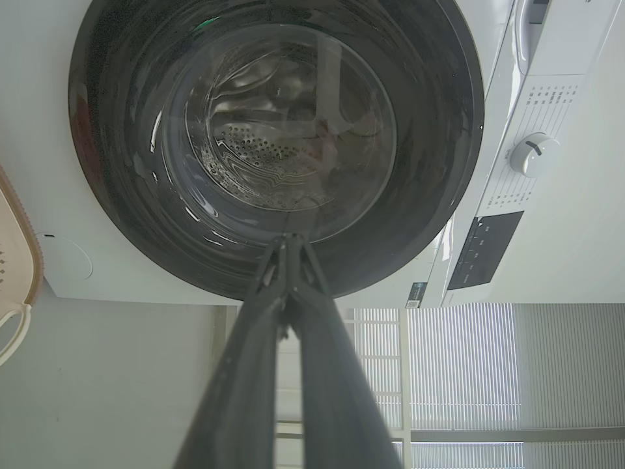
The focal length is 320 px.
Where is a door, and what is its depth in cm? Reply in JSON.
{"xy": [121, 208], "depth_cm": 44.0}
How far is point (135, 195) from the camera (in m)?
0.434
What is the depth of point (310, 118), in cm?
44.1
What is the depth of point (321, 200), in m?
0.505
